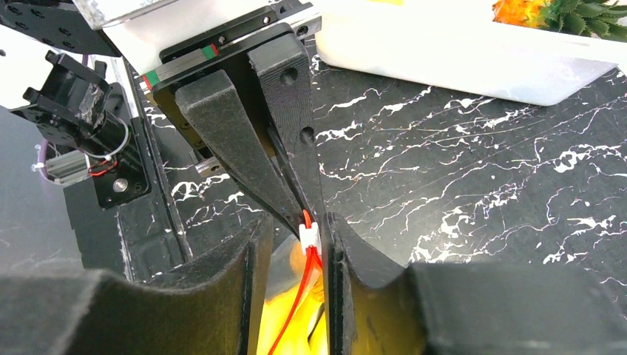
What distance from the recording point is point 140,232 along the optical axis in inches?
16.60

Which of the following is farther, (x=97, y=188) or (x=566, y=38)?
(x=97, y=188)

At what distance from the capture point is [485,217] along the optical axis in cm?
42.2

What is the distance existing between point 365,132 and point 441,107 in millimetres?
124

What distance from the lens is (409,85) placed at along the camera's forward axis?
19.47 inches

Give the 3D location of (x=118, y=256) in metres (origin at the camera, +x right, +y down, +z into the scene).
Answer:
(-0.251, 0.097, 0.409)

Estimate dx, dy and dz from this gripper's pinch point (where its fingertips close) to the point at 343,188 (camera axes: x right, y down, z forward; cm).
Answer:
(4.9, -0.7, 28.9)

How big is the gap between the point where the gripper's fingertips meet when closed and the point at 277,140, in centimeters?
3.9

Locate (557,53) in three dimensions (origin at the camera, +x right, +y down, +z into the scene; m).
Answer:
(0.263, -0.137, 0.342)

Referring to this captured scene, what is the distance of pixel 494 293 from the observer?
0.034 meters

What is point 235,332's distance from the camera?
7.5 centimetres

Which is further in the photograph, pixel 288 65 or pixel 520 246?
pixel 520 246

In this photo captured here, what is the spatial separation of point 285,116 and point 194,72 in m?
0.041

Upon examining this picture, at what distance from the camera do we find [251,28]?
0.127 m

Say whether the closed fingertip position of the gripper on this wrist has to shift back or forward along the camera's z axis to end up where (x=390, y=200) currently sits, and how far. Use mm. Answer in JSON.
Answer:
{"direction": "forward", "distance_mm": 282}

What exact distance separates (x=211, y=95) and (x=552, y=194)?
48.2cm

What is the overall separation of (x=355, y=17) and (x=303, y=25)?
0.845 feet

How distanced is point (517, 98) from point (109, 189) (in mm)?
592

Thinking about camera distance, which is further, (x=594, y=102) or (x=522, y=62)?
(x=594, y=102)

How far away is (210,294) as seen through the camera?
58 millimetres

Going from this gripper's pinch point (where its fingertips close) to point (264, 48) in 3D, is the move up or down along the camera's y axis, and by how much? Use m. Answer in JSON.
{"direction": "up", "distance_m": 0.068}

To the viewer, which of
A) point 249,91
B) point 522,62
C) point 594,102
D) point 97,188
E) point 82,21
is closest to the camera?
point 249,91

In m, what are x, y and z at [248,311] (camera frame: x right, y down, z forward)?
(-0.018, 0.037, 0.091)

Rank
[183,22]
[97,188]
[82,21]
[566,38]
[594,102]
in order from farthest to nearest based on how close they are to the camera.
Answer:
[594,102]
[97,188]
[566,38]
[82,21]
[183,22]

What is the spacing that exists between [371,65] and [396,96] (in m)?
0.061

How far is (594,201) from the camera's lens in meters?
0.428

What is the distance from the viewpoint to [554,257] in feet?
1.322
